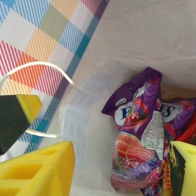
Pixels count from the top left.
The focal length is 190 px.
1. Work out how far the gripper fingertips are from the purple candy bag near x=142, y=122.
Approximately 14.6 centimeters.
